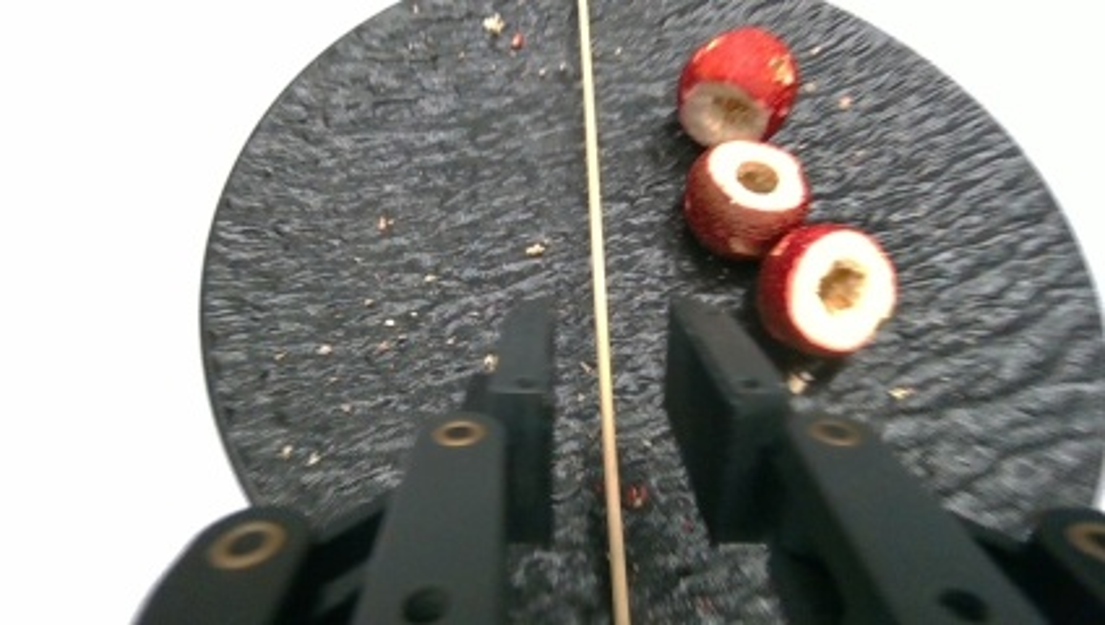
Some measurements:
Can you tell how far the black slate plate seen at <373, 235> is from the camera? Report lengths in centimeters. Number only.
13.9

